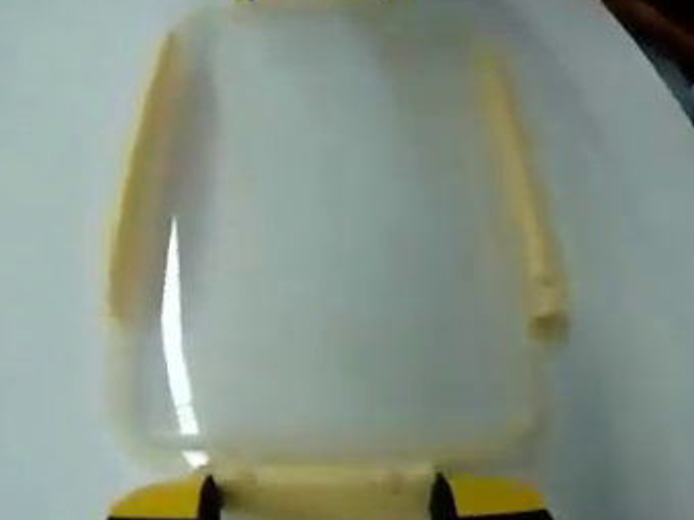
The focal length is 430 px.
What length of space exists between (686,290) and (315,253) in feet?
0.533

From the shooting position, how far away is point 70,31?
190 millimetres

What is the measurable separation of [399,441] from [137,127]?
0.159 metres

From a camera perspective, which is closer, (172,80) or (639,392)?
(639,392)

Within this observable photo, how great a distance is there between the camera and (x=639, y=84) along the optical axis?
0.189 metres

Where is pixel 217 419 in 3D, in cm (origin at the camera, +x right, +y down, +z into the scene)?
(-4.0, 5.0, 12.4)

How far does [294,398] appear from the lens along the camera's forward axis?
128 mm

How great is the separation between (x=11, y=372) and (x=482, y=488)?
0.543ft

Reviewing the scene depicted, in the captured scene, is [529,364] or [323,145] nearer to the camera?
[529,364]

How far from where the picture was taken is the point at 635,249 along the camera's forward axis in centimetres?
15.1

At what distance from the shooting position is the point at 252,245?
0.145 meters

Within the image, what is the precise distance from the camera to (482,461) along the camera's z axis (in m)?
0.122

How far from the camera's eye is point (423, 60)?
0.179 meters

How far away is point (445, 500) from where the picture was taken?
0.087m

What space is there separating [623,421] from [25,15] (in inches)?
16.05

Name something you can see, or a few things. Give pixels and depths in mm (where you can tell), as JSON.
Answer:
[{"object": "clear storage box", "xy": [331, 262]}, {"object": "yellow end latch", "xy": [321, 496], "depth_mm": 108}]

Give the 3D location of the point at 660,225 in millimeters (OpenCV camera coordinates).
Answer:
(142, -17, 157)
